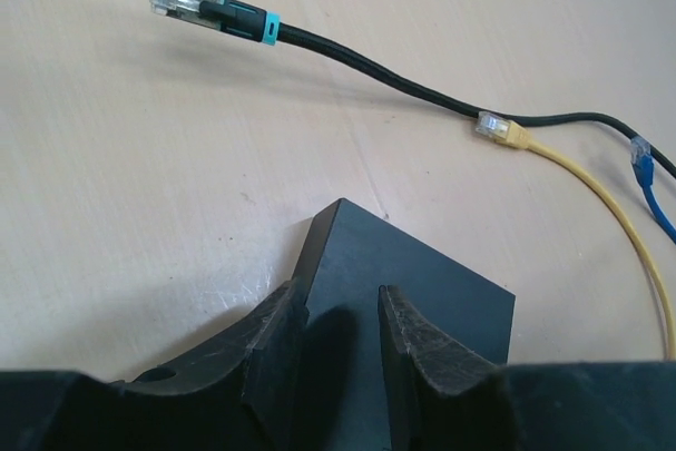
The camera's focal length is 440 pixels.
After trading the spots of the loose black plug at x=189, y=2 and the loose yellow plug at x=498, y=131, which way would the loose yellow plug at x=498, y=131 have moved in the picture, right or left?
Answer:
left
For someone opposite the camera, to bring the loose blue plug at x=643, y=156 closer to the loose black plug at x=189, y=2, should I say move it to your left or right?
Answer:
right
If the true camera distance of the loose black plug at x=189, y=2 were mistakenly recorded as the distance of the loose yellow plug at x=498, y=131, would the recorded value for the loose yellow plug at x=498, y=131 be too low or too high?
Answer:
too low
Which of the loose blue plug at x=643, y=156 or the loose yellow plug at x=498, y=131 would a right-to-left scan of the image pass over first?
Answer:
the loose blue plug
